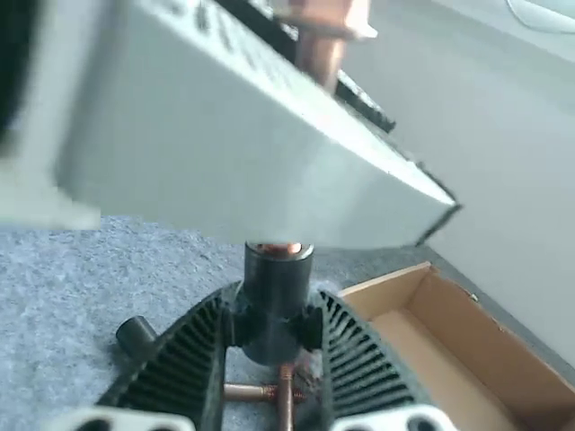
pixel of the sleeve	x=278, y=297
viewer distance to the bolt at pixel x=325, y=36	0.080 m
